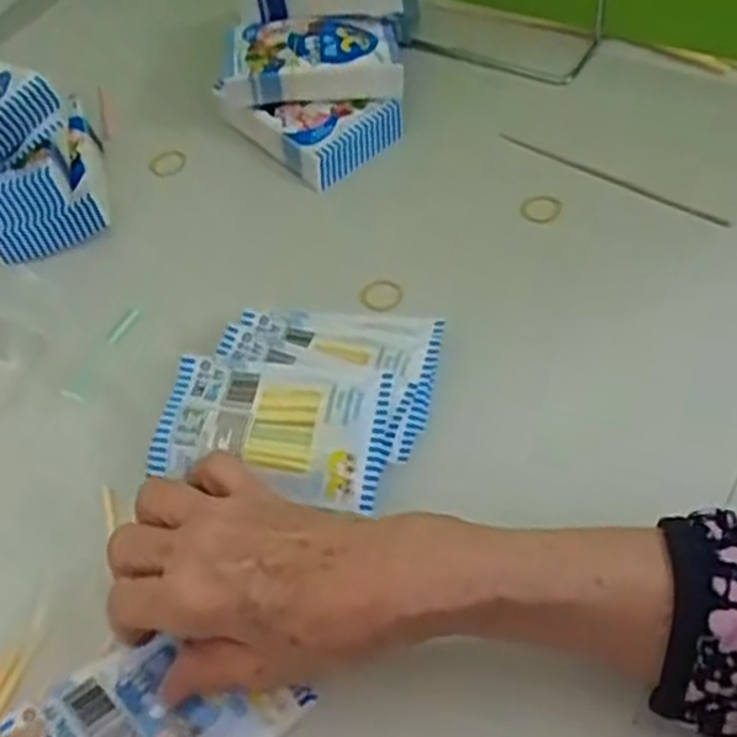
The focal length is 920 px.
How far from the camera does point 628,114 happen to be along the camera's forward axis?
0.585m

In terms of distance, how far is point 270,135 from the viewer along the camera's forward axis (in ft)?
1.819

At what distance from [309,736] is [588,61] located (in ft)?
1.413

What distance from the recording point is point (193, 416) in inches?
16.74

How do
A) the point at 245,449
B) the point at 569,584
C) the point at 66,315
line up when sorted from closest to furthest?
the point at 569,584
the point at 245,449
the point at 66,315

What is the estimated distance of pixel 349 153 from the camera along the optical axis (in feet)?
1.795

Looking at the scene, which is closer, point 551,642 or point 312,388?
point 551,642

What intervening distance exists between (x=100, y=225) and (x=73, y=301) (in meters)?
0.068

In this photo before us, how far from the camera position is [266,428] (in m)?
0.418

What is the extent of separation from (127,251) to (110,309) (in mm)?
52

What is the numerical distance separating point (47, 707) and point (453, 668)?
164mm

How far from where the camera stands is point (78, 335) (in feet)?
1.513

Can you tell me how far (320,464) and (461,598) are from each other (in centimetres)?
11.2

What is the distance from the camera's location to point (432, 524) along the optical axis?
1.105ft

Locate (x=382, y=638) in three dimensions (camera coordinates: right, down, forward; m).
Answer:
(0.005, 0.093, 0.315)

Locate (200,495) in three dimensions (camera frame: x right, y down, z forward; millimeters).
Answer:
(-68, 52, 373)

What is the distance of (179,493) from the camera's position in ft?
1.235

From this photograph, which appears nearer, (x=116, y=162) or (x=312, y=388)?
(x=312, y=388)

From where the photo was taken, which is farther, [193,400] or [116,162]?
[116,162]

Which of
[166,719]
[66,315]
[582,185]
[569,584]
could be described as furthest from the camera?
[582,185]

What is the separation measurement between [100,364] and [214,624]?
0.596 ft

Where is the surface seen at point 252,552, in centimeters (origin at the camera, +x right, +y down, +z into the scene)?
(-4.2, 6.7, 33.4)

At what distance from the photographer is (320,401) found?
1.376 ft
